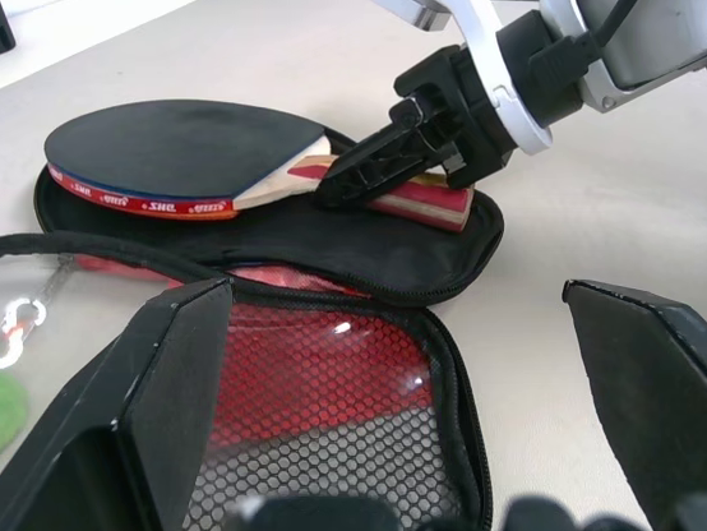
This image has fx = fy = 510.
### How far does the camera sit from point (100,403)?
~6.1 cm

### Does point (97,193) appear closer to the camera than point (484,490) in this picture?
No

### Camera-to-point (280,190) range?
~25.0 cm

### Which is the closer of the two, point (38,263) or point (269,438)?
Point (269,438)

